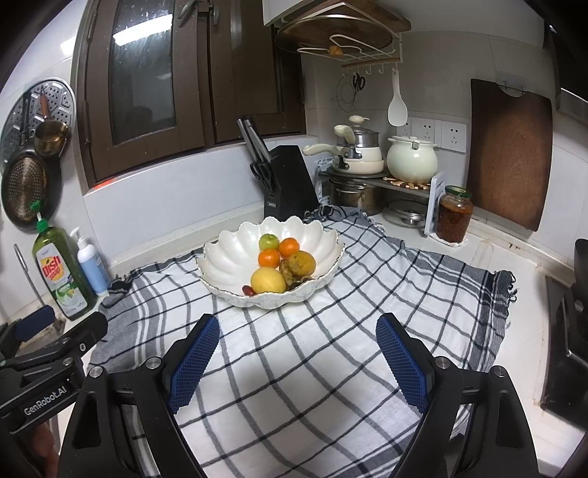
Of the spot at column 476, row 325 and the spot at column 180, row 124, nearest the camera position is the spot at column 476, row 325.
Seen from the camera, of the spot at column 194, row 381 and the spot at column 258, row 240 the further one is the spot at column 258, row 240.
Between the spot at column 294, row 346 and the spot at column 164, row 80, the object deeper in the scene is the spot at column 164, row 80.
Along the camera's viewing axis, the spot at column 128, row 139 is 42.3 cm out.
In the real scene, the spot at column 258, row 240 and the spot at column 194, row 381 are separated by 47.4 cm, point to point.
The 3D distance between the spot at column 128, row 139 and the spot at column 294, row 346 comes to 63.5 cm.
